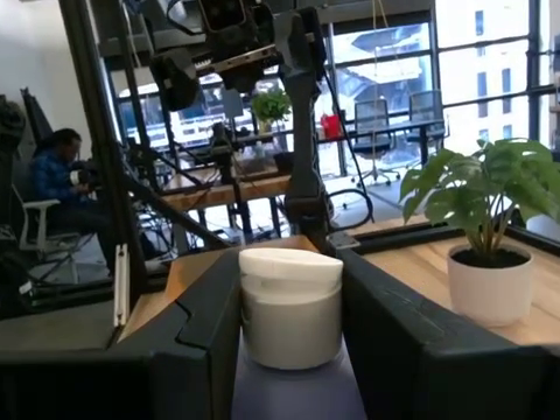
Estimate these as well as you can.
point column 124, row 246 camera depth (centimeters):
69
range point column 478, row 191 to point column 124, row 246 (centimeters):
58
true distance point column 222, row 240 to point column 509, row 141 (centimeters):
49
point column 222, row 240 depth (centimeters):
74
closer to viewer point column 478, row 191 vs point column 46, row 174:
point column 478, row 191
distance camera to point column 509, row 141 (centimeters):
47
